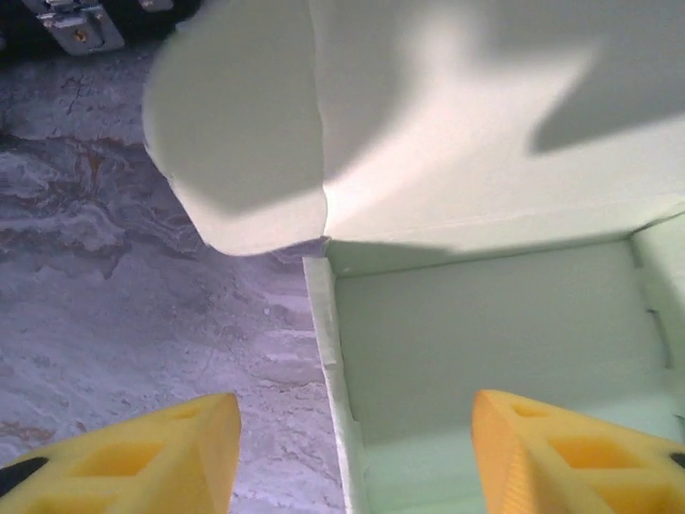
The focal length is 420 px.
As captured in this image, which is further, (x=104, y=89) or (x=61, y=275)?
(x=104, y=89)

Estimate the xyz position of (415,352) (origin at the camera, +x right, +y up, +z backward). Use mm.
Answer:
(30, -41, -183)

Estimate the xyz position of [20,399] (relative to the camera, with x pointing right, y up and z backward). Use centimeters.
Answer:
(-13.6, -5.9, -17.3)

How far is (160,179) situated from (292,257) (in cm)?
7.4

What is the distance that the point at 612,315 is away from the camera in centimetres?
18.9

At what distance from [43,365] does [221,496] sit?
14.0 cm

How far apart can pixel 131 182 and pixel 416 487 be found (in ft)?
0.608

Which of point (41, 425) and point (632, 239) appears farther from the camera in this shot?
point (632, 239)

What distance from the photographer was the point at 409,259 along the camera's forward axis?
0.587ft

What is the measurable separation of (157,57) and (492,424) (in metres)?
0.225

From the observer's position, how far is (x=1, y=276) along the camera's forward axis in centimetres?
18.4

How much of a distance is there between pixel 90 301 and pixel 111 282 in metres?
0.012

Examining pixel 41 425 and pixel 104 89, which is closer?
pixel 41 425

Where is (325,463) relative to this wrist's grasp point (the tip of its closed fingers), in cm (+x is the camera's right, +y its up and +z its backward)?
(-1.0, -4.9, -7.9)

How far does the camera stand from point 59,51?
0.200 metres

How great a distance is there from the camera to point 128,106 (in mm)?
205

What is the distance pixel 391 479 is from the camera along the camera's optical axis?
0.171 m

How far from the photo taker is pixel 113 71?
8.23 inches

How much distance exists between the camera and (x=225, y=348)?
18.1cm

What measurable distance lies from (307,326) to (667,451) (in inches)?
5.44

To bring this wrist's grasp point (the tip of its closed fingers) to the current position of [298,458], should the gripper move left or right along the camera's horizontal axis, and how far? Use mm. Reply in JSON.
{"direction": "left", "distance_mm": 22}

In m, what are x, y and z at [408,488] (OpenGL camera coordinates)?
(0.025, -0.094, -0.170)

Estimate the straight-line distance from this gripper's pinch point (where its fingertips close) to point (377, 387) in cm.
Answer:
8.9

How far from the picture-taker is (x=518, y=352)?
0.605ft

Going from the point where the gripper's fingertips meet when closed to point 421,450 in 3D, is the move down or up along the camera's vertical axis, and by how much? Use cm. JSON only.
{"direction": "down", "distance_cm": 4.5}
